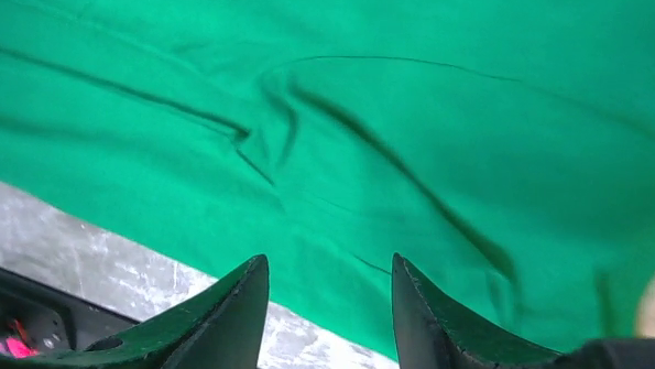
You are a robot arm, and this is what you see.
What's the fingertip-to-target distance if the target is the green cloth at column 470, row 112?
9.4 cm
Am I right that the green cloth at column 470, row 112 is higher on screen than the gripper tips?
yes
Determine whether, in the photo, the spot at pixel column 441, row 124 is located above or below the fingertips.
above
